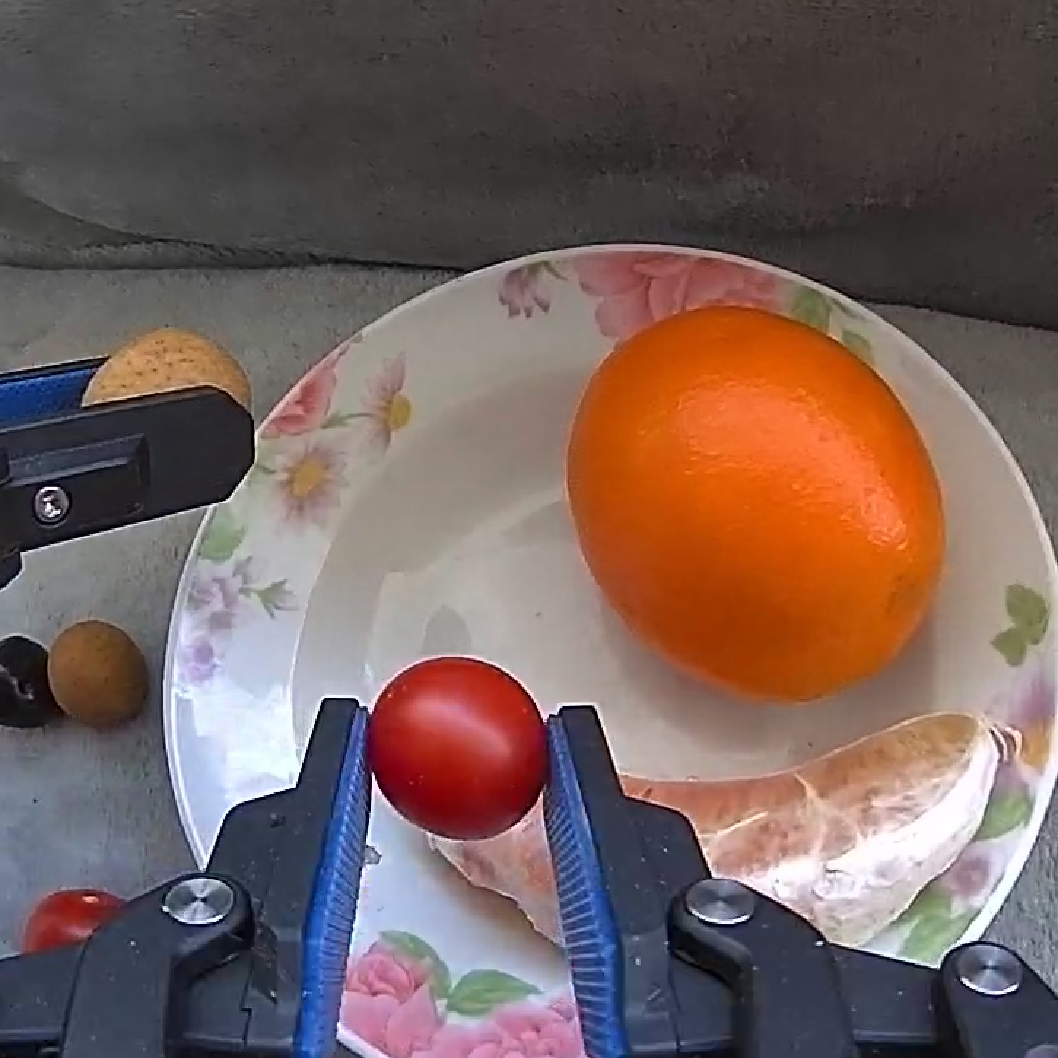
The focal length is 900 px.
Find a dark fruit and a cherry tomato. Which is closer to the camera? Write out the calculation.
Dark fruit: at (10, 680), depth ≈ 21.1 cm
Cherry tomato: at (456, 744), depth ≈ 11.1 cm
Compare the depths: 11.1 < 21.1
Answer: cherry tomato
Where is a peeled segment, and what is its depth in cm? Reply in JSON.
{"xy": [848, 806], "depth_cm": 13.5}
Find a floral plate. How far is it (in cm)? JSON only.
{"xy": [295, 517], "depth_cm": 20.2}
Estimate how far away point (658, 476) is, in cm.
14.6
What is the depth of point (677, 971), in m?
0.070
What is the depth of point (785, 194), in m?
0.196
